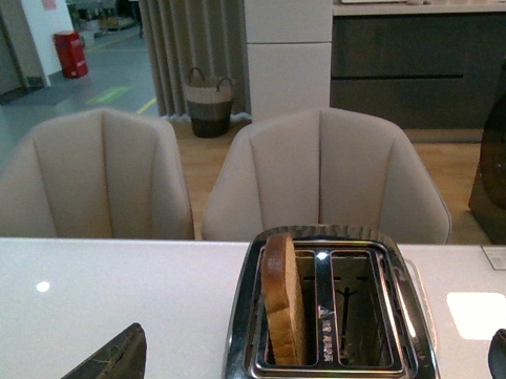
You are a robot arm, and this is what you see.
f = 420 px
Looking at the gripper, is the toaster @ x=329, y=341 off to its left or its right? right
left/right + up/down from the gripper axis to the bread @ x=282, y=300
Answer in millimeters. 8 mm left, 121 mm down
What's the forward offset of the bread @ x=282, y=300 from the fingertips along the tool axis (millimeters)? 174 mm
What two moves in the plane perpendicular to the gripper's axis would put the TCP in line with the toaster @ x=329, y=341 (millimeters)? 26 mm right, 145 mm down
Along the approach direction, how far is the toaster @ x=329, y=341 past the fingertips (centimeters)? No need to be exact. 16 cm
